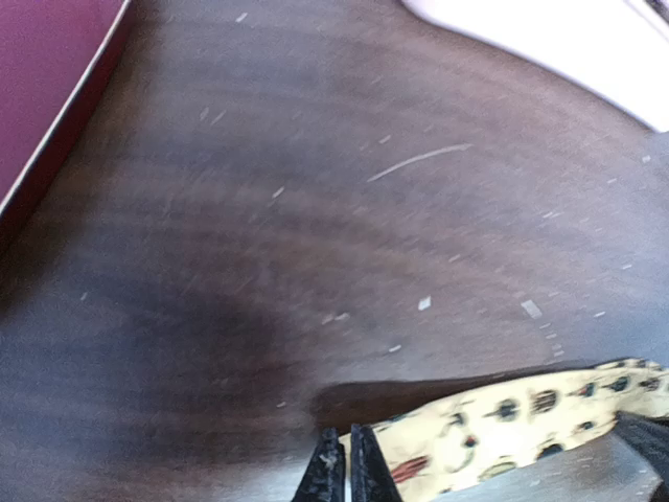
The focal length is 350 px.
Tell me the distance between the spot at pixel (205, 469) and the spot at pixel (386, 488). Give it in inches. Tell me briefly.
Straight line: 3.2 inches.

How far is the spot at pixel (203, 348) from the spot at pixel (375, 14) in inches? Tell me briefly.
Estimated: 7.0 inches.

what is distance of the spot at pixel (203, 348) to the camera
Give it in inches. Tell me briefly.
4.5 inches, roughly.

need distance the spot at pixel (425, 486) to the spot at pixel (526, 236)
Give it in inches. Tell me briefly.
Looks like 4.9 inches.

